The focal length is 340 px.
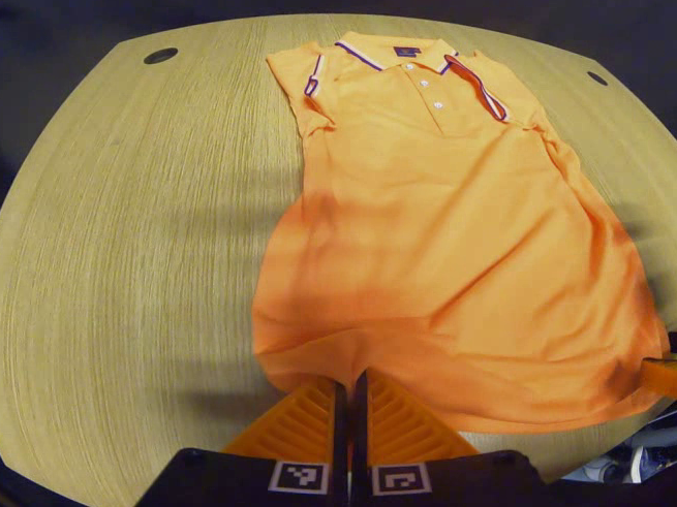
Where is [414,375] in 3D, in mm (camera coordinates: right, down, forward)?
(41, 76, 166)

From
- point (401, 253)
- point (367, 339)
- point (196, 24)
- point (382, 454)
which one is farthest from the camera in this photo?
point (196, 24)

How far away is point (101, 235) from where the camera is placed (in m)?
0.210

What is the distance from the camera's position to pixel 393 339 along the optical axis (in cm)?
17.9

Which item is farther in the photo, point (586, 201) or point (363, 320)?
point (586, 201)

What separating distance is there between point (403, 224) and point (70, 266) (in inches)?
10.19

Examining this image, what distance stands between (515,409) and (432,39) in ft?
1.706

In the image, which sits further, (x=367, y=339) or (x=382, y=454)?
(x=367, y=339)

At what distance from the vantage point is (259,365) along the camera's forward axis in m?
0.176

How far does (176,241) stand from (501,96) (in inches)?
14.93

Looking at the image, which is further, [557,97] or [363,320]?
[557,97]

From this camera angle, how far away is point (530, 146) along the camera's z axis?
0.910 ft

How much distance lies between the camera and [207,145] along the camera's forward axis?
259mm

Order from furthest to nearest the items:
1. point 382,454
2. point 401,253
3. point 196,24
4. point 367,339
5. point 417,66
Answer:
1. point 196,24
2. point 417,66
3. point 401,253
4. point 367,339
5. point 382,454

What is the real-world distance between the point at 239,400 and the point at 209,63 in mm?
424

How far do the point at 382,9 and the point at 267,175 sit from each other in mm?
504

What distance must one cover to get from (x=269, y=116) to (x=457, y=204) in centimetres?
19.2

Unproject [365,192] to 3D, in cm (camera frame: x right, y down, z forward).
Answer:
(1.9, -5.0, 23.6)

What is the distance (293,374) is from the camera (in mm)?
163

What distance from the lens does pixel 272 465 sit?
0.070m

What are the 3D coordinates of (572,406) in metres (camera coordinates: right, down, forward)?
(0.156, 0.121, 0.159)

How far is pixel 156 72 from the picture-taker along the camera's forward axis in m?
0.329

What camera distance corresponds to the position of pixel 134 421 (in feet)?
0.496
